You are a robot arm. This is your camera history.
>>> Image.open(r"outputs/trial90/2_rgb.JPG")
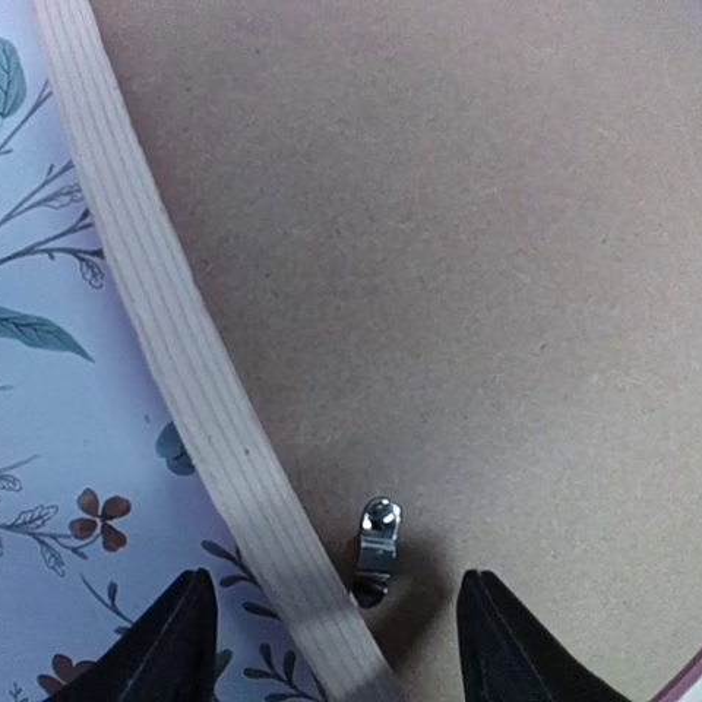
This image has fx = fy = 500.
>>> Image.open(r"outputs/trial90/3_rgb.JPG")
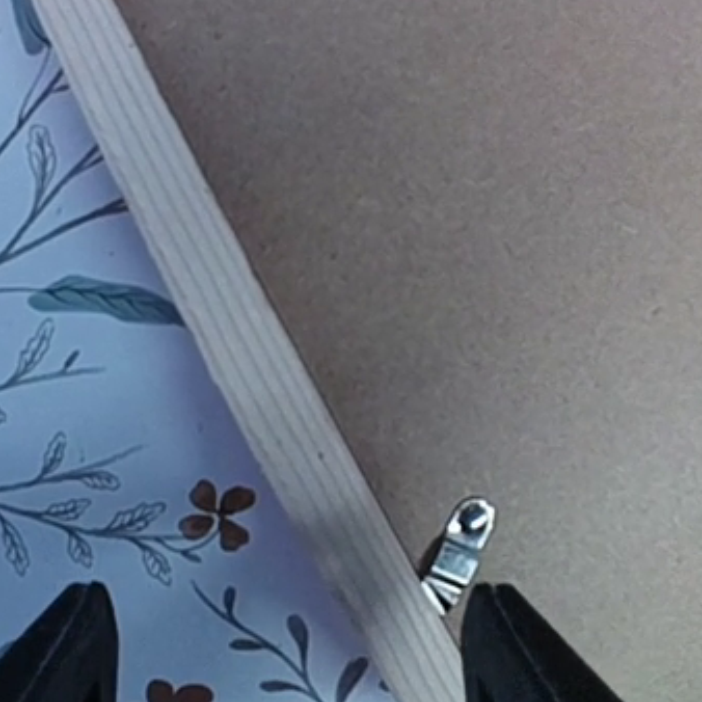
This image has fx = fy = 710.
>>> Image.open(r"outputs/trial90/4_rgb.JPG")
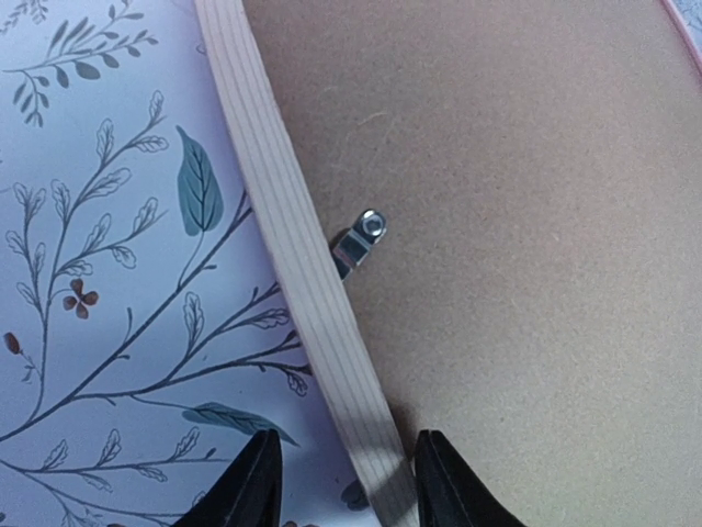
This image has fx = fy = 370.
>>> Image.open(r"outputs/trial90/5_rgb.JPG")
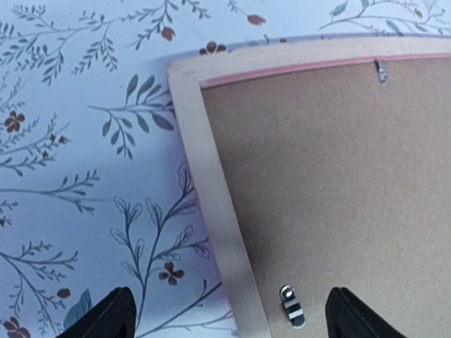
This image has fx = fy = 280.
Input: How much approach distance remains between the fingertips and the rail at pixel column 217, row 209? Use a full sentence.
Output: The approach-axis offset between the TCP and the rail at pixel column 217, row 209 is 3.8 centimeters.
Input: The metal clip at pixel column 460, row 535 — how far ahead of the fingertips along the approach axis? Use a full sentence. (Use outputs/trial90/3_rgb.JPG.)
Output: Moving straight along its axis, the tool tip reaches the level of the metal clip at pixel column 460, row 535 after 2.5 centimeters.
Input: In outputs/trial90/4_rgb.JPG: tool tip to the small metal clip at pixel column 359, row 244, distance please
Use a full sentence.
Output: Distance from the claw tips to the small metal clip at pixel column 359, row 244 is estimated at 5.7 centimeters.
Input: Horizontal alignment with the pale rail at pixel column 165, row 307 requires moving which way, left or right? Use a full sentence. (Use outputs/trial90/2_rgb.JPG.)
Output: To reach the pale rail at pixel column 165, row 307, the hand has to go left.
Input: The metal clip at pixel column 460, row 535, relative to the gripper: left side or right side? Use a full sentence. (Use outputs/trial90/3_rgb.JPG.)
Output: To bring the tool in line with the metal clip at pixel column 460, row 535, nudge it right.
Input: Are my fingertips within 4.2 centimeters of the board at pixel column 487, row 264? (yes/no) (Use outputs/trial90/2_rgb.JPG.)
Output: no
